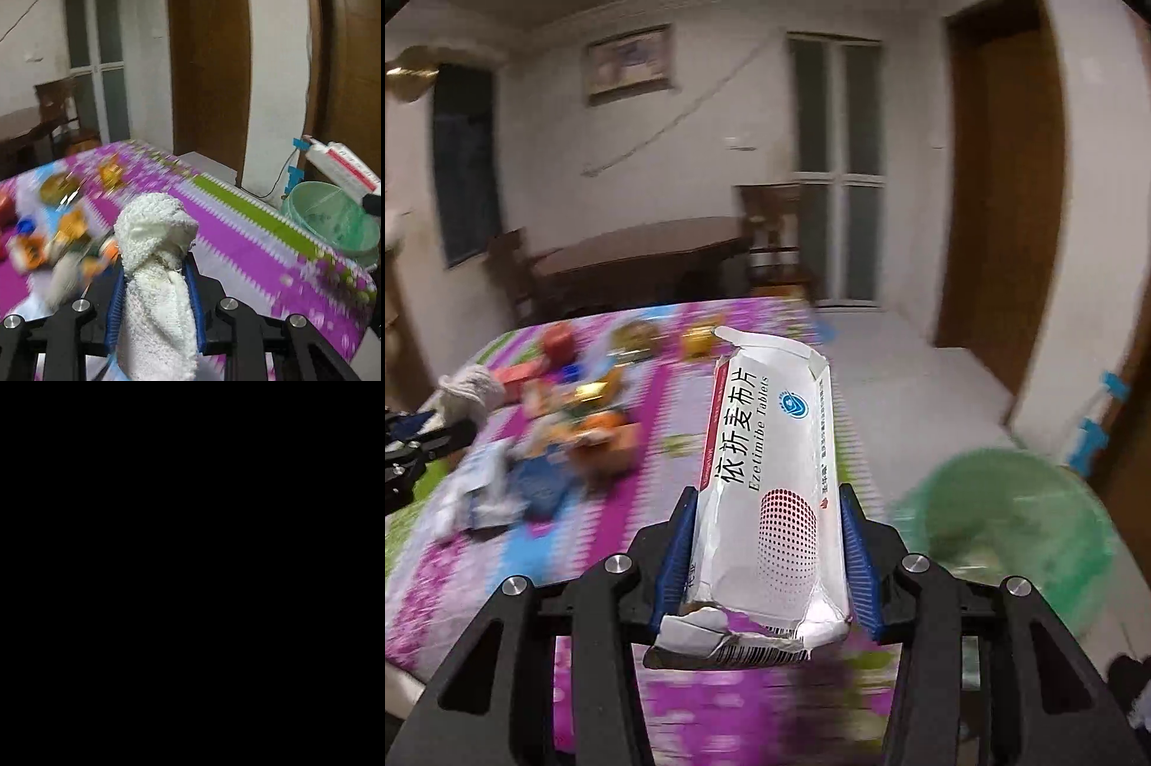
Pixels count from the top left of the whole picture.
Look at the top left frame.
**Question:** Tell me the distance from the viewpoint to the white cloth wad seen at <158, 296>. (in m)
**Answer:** Maybe 0.085 m.

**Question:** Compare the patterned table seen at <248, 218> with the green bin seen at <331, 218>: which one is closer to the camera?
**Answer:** The patterned table.

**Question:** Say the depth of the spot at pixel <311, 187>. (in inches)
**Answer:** Depth: 21.0 in.

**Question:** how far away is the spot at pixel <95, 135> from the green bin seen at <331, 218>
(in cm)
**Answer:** Just about 194.9 cm.

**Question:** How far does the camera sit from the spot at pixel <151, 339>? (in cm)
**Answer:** 7.6 cm, roughly.

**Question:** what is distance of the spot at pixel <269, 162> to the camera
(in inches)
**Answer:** It's 64.0 in away.

